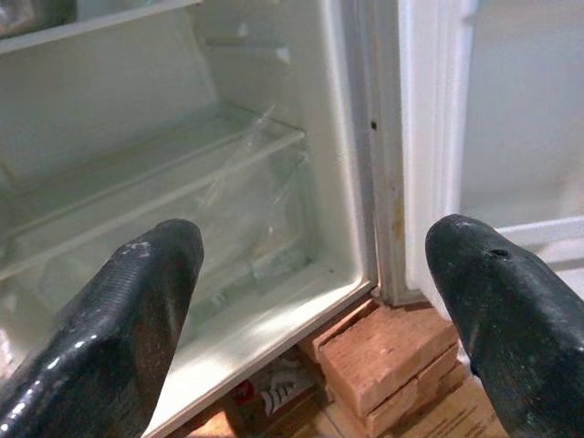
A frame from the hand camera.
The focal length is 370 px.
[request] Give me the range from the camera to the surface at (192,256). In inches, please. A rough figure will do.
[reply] About 4 in.
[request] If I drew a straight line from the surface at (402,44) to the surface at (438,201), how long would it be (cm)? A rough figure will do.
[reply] Roughly 15 cm in a straight line.
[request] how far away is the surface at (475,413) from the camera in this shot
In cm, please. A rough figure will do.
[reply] Maybe 60 cm.
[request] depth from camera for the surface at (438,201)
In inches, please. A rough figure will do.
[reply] 14 in from the camera.
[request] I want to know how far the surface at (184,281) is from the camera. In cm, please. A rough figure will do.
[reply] 9 cm or so.
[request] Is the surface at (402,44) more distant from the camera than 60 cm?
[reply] no
